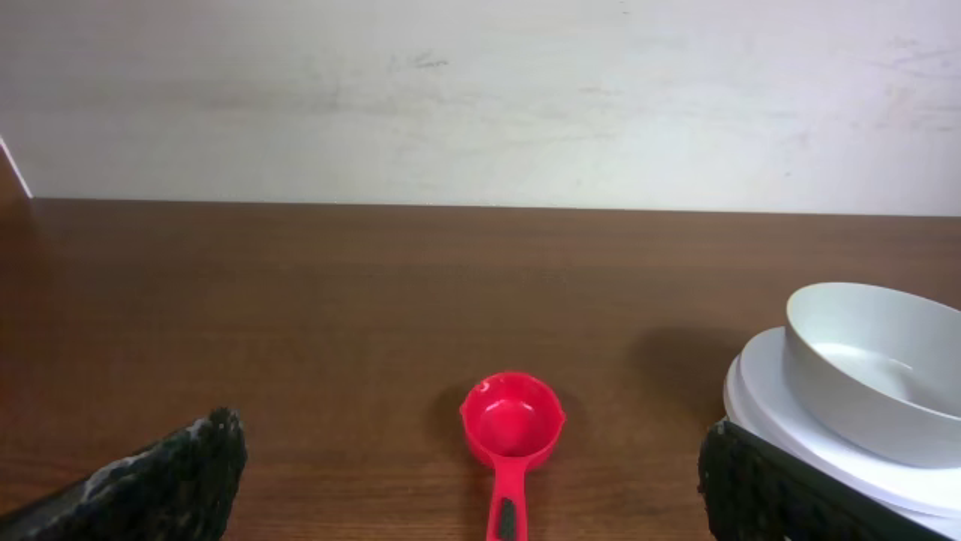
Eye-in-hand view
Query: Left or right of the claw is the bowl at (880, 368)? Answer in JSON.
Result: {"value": "right"}
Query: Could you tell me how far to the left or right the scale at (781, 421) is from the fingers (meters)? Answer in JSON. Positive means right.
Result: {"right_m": 0.172}
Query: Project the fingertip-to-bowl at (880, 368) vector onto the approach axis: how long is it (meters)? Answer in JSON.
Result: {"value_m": 0.178}
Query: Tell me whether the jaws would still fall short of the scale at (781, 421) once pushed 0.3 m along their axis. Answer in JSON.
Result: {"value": false}
